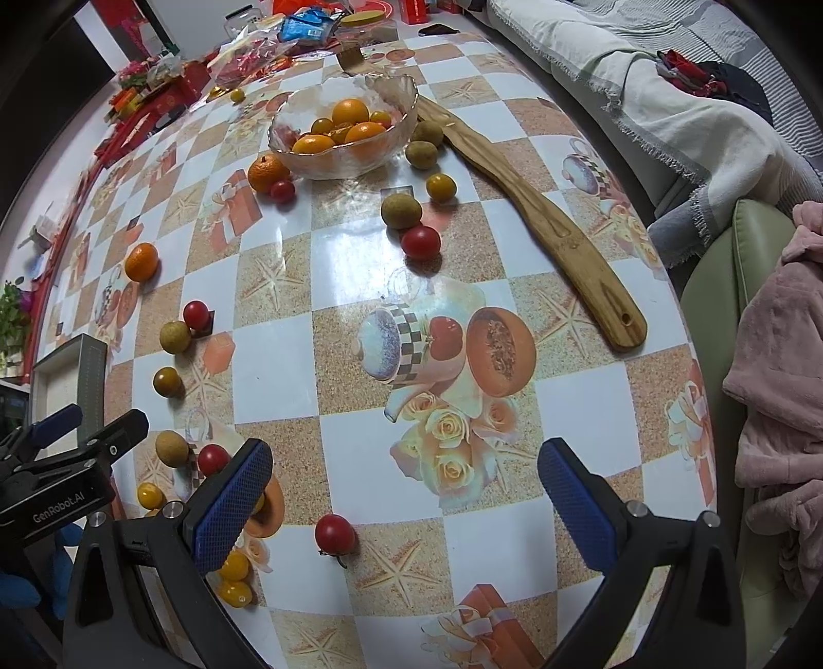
please estimate depth for the brown round fruit at (x=173, y=449)
Answer in cm. Round it.
16 cm from the camera.
At what distance from the camera does the cherry tomato at (x=421, y=242) appear (cm)? Round it.
It's roughly 18 cm from the lens.
How distant is the brown round fruit at (x=173, y=449) from the cherry tomato at (x=421, y=242) (cm)? Round it.
It comes to 21 cm.
